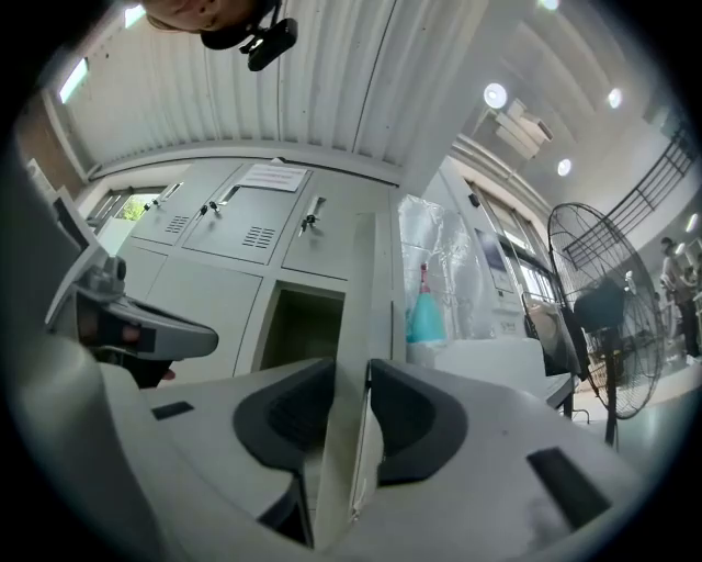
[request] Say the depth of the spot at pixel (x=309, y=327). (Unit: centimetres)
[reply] 38.4 centimetres or so.
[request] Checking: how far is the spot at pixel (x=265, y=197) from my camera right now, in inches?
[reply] It's roughly 17.3 inches from the lens.
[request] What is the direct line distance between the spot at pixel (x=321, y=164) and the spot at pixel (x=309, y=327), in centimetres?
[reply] They're about 149.9 centimetres apart.
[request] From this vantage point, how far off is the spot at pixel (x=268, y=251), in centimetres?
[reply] Around 36.0 centimetres.
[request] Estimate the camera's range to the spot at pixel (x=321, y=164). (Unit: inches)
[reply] 52.1 inches.
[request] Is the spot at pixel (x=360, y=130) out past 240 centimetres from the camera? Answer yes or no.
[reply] No
